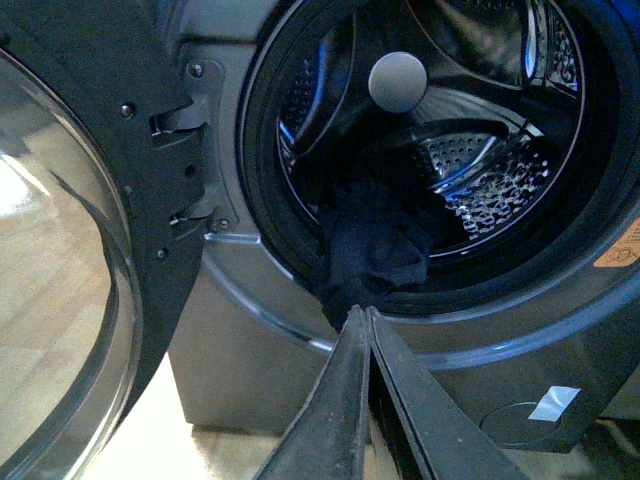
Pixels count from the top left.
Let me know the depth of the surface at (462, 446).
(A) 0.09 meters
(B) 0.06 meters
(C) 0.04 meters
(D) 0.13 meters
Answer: B
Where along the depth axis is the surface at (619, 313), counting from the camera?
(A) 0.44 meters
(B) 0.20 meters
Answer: A
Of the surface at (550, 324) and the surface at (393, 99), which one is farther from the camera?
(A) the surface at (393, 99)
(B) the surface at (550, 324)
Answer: A
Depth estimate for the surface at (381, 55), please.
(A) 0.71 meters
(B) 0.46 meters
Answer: A
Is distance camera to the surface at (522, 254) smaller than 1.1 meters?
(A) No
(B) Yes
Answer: B
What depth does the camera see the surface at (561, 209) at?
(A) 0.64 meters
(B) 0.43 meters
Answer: B
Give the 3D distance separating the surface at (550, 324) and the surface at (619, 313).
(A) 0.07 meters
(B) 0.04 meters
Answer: A
